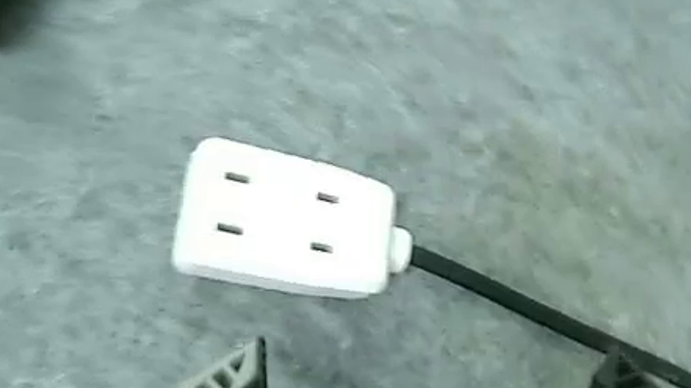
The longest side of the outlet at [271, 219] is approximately 6 cm.
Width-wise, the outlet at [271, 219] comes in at 3 cm.
